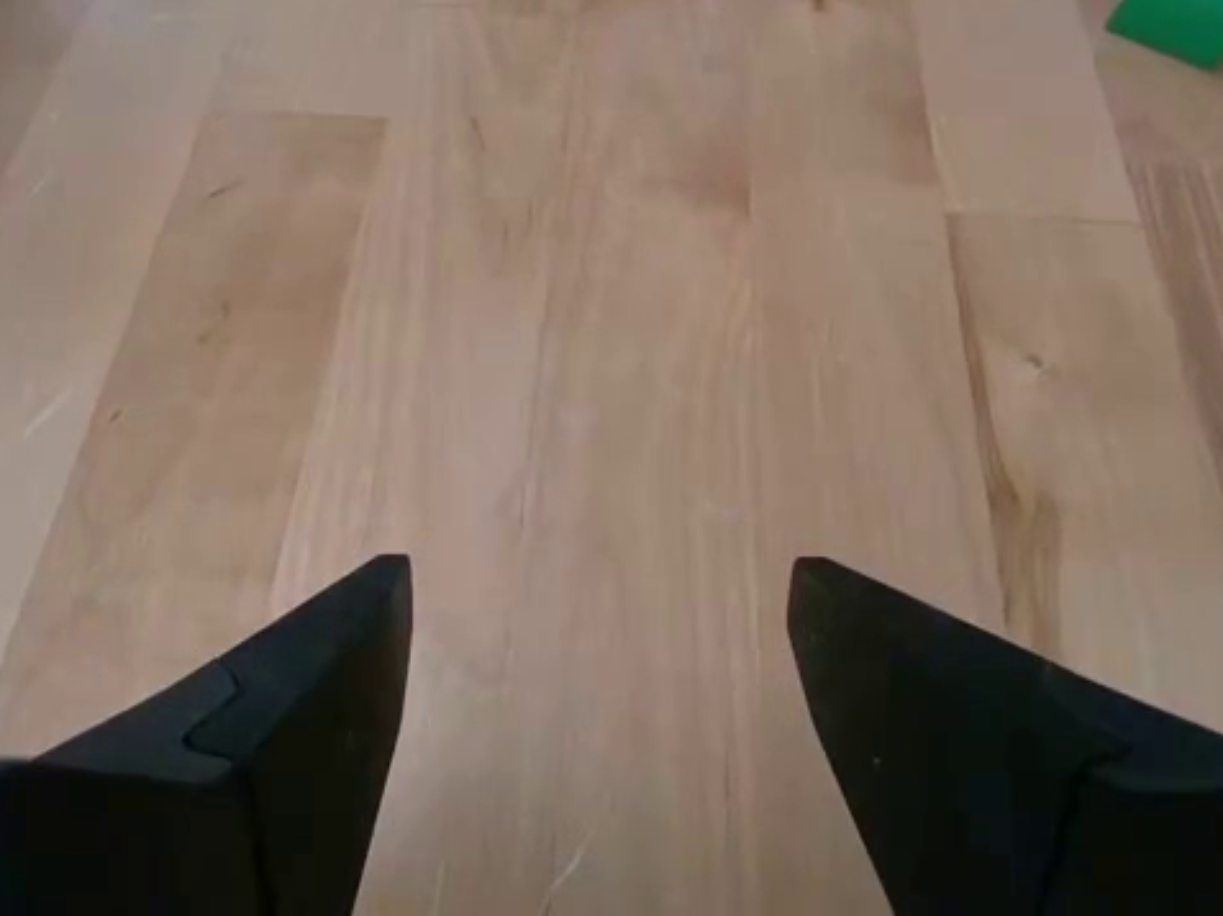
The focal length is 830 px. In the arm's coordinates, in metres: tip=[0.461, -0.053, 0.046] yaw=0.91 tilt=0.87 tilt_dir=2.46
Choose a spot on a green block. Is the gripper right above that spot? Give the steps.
Green block: at (1211, 29)
Spot straight below the gripper: (576, 699)
Gap right in the picture ≈ 0.171 m
Gap up in the picture ≈ 0.167 m
Picture right, in the arm's axes = (cos(yaw), sin(yaw)) = (cos(0.91), sin(0.91)) = (0.614, 0.790)
Picture up, in the arm's axes = (-sin(yaw), cos(yaw)) = (-0.790, 0.614)
Move = gap right · picture right + gap up · picture up = 0.171 · (0.614, 0.790) + 0.167 · (-0.790, 0.614) = (-0.027, 0.238) m
Target = tip + move = (0.461, -0.053) + (-0.027, 0.238) = (0.434, 0.185) m
Distance to move = √((-0.027)² + 0.238²) = 0.240 m
Lined up (within 0.02 m)? 0.240 ≥ 0.02, so no
